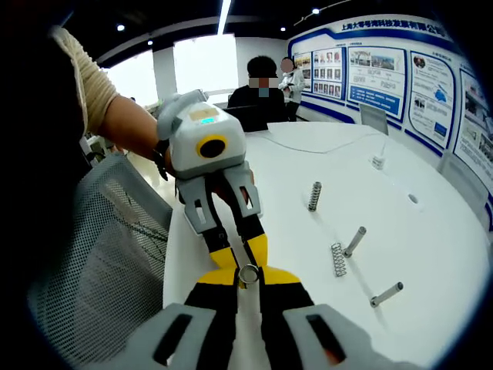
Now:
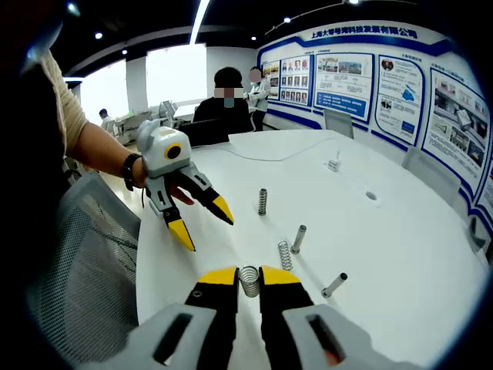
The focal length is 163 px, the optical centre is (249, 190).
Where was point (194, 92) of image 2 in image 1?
[225, 82]
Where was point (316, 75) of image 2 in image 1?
[349, 68]
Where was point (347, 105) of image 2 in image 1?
[380, 101]
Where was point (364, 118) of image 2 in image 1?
[398, 116]
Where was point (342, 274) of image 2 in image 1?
[399, 284]
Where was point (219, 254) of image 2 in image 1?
hidden
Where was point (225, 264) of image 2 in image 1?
[273, 267]
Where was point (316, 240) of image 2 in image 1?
[367, 242]
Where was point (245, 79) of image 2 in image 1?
[279, 69]
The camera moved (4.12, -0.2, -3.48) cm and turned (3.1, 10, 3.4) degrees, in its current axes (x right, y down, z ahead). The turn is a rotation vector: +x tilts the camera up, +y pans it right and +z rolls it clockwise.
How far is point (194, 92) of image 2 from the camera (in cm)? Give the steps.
In image 1: (225, 82)
Lens distortion: too large to triangulate
Depth ≈ 361.0 cm
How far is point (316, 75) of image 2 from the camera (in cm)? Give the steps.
In image 1: (349, 68)
Lens distortion: too large to triangulate
Depth ≈ 213.6 cm
